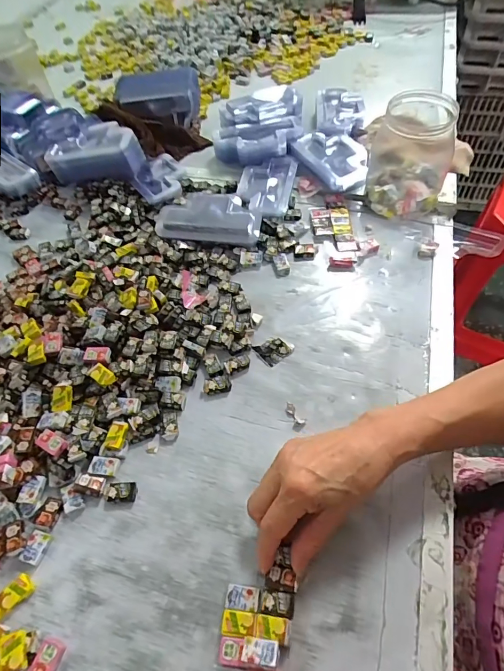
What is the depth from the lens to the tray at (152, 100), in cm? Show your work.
Edge pixels: (114, 97), (200, 97)
Physical size across the line of sight ≈ 14.9 cm
Size in pixels = 200 - 114 = 86 px
Focal length ≈ 410 px
Distance = focal length × physical size / size in pixels = 410 × 14.9 / 86 = 71.0 cm
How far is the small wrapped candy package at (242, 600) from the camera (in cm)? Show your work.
Edge pixels: (225, 596), (259, 601)
Physical size across the line of sight ≈ 2.7 cm
Size in pixels = √((259 - 225)² + (601 - 596)²) = 34 px
Distance = focal length × physical size / size in pixels = 410 × 2.7 / 34 = 32.6 cm
